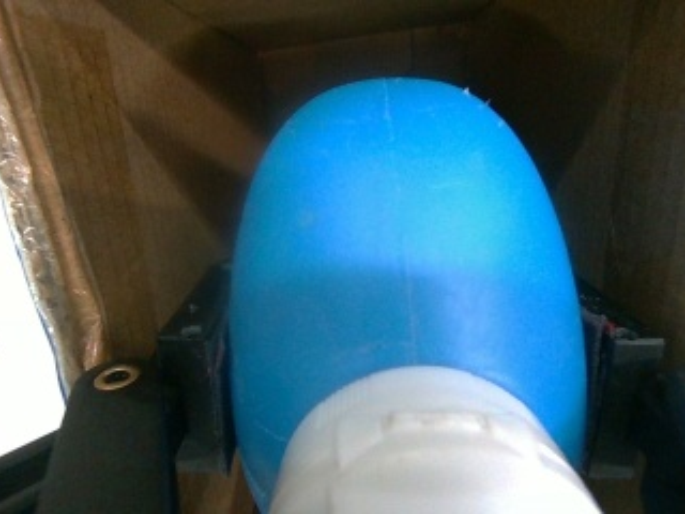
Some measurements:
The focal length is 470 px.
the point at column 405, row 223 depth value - 3 inches
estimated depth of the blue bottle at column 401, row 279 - 3 inches
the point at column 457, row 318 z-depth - 3 inches
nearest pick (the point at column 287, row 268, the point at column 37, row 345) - The point at column 287, row 268
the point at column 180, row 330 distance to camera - 3 inches
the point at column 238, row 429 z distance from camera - 3 inches
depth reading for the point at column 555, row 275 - 3 inches
